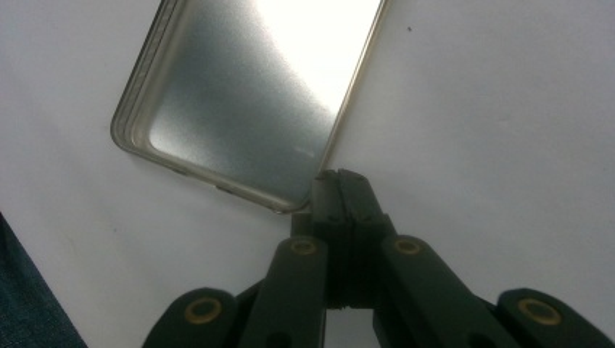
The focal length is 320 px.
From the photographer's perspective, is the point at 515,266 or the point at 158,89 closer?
the point at 515,266

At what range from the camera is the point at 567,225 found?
105 millimetres

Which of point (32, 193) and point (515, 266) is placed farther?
point (32, 193)

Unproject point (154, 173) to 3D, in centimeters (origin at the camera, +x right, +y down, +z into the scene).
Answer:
(-6.0, -0.1, 12.4)

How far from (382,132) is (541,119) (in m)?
0.06

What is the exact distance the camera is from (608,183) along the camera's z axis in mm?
105

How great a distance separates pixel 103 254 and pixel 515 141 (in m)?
0.16

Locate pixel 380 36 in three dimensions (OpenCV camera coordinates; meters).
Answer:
(0.028, -0.052, 0.117)

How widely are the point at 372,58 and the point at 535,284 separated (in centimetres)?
9.7

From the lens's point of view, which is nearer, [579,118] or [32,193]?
[579,118]

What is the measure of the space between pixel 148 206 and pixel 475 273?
0.12 meters

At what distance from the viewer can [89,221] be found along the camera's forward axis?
12.5 cm

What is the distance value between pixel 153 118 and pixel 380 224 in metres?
0.10

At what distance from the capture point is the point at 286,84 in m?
0.12

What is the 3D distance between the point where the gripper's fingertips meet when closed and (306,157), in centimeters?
1.8

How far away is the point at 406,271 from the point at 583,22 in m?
0.12

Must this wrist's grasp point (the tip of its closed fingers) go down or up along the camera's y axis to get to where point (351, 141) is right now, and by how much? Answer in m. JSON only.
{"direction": "up", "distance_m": 0.021}

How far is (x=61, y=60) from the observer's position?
131 millimetres

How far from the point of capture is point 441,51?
114 millimetres

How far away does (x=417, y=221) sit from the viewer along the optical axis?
11.1 centimetres

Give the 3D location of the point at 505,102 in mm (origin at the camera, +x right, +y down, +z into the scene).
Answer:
(71, -26, 111)

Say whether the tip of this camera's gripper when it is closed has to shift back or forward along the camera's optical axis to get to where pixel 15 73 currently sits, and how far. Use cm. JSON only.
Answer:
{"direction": "forward", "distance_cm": 2.0}

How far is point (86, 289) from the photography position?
4.85 inches

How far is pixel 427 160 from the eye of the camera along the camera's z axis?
0.369ft

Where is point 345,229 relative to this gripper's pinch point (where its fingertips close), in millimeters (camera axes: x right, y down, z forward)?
(1, 5, -36)
